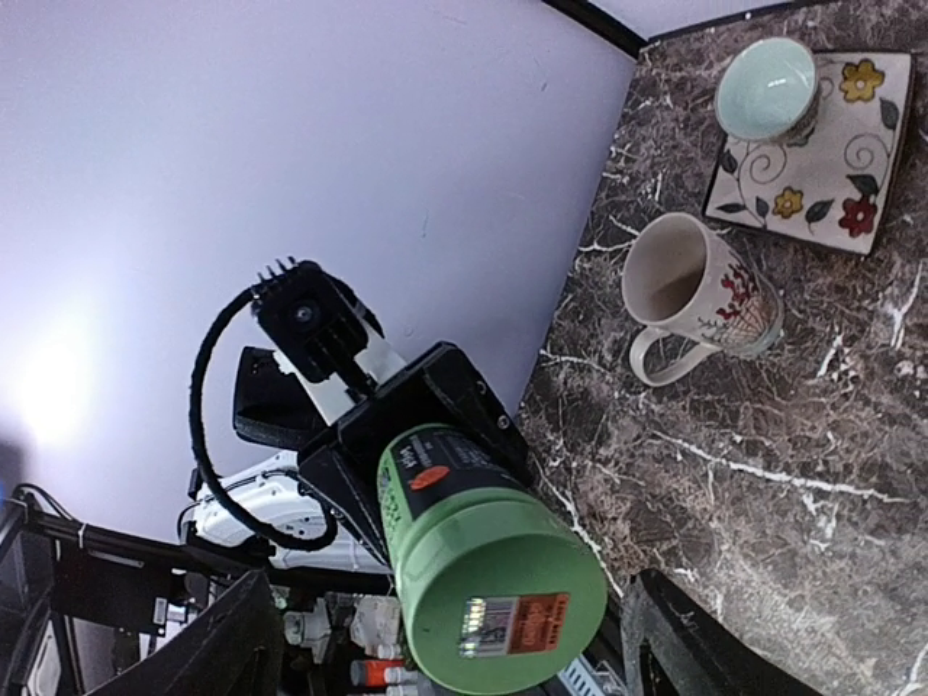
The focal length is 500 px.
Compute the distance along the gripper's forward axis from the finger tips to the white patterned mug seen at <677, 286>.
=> I'd say 0.315 m.
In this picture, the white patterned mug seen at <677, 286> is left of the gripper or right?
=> Right, I think.
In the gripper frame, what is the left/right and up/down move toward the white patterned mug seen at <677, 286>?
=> You'd move 0.192 m to the right and 0.033 m down.
